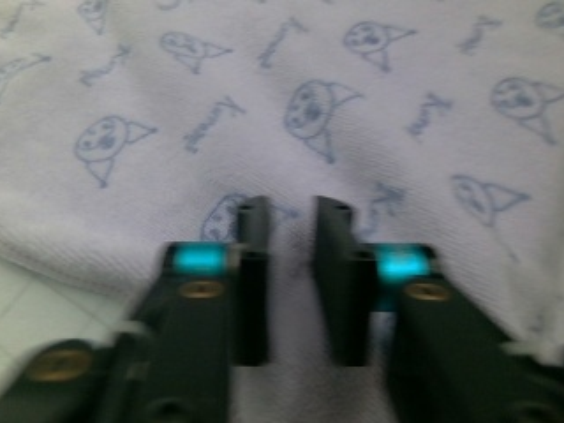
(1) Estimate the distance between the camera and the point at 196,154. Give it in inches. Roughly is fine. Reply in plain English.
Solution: The picture puts the point at 196,154 at a depth of 5 inches.
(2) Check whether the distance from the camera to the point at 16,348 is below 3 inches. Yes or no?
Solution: No.
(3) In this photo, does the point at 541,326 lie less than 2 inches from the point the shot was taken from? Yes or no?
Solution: No.
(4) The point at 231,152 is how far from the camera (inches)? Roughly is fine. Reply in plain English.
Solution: The picture puts the point at 231,152 at a depth of 5 inches.
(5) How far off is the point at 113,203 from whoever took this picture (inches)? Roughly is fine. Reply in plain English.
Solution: Relative to the camera, the point at 113,203 sits at a depth of 4 inches.
